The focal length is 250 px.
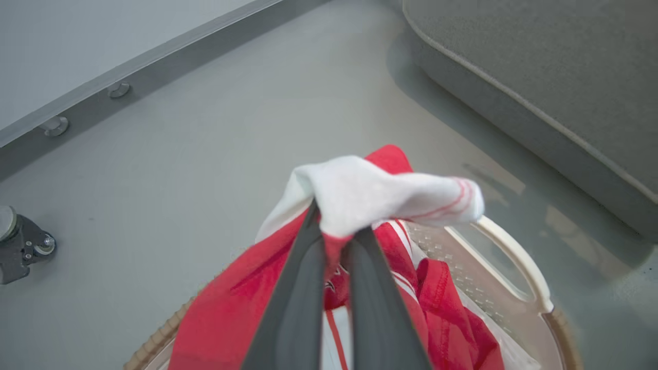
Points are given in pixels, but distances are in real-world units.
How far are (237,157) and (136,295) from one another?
22.0cm

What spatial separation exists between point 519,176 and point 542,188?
0.039 m

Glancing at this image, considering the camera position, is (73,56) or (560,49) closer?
(560,49)

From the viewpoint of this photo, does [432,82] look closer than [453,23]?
No

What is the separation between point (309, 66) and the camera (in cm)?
47.2

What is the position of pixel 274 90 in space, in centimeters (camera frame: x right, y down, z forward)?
(-9.7, -15.1, 44.3)

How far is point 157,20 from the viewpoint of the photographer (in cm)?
34.6

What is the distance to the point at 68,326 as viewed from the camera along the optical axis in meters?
0.279

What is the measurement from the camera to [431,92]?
0.461 m

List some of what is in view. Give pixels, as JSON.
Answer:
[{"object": "clothing", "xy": [380, 195]}]

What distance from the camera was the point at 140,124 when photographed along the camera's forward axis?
400mm

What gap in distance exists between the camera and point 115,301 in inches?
11.59

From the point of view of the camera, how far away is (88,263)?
0.309 m

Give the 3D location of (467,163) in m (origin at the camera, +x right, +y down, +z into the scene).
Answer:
(0.223, -0.021, 0.403)

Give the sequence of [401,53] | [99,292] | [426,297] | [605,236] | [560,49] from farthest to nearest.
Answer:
[401,53], [605,236], [99,292], [560,49], [426,297]

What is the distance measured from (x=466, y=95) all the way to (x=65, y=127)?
2.089 feet

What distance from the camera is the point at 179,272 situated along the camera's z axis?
31.3 cm

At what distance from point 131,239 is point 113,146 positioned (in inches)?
6.32
